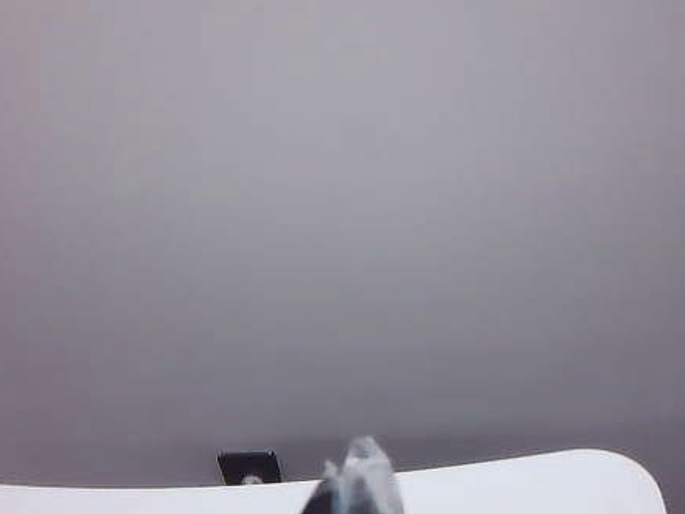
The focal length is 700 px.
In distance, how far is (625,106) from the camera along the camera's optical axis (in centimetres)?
70.4

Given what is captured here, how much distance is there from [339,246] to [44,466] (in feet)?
2.11

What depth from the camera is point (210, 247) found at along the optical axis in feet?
2.94

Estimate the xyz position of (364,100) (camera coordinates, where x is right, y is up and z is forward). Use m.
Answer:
(0.023, 0.170, 0.758)

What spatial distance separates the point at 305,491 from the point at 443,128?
396mm

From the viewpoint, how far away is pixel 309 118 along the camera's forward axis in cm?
78.2

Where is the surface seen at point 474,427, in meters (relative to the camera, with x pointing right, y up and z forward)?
(0.176, -0.228, 0.945)

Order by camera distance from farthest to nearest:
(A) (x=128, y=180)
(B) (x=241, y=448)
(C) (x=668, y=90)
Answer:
(B) (x=241, y=448), (A) (x=128, y=180), (C) (x=668, y=90)

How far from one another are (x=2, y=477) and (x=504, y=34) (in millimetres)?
1034

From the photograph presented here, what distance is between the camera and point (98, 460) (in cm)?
112.8

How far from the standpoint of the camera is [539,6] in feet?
2.21

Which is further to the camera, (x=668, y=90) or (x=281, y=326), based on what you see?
(x=281, y=326)

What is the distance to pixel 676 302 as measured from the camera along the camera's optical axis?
795 mm

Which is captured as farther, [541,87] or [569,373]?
[569,373]

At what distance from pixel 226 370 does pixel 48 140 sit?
37.1 centimetres

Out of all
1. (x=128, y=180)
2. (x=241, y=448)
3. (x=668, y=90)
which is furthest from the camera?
(x=241, y=448)

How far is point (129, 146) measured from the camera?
84.7 cm

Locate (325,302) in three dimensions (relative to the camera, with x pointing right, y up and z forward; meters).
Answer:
(-0.021, -0.057, 0.901)

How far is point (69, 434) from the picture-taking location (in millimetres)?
1112

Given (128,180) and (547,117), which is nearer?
(547,117)

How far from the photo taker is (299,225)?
0.85 m

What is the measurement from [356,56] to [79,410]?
0.68 meters

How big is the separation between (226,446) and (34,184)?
0.45 meters
